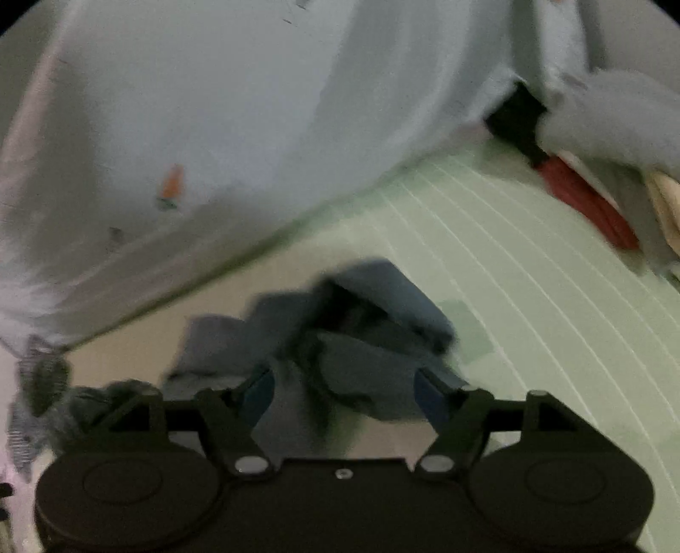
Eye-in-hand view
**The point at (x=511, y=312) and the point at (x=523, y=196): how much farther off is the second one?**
Around 0.108 meters

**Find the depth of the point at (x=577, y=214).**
Around 0.326 meters

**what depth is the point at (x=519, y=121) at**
Around 0.430 meters

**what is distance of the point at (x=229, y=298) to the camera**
Around 0.436 meters

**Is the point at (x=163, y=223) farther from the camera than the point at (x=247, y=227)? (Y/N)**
N

